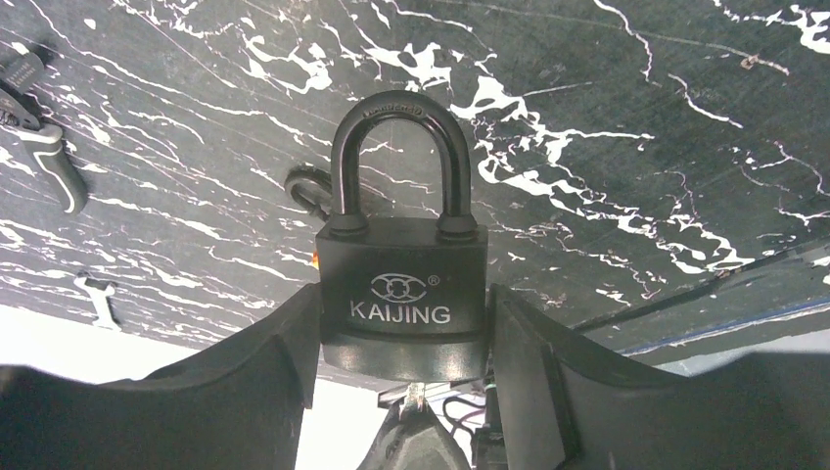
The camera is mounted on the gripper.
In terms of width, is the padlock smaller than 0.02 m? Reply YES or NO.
NO
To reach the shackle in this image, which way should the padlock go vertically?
up
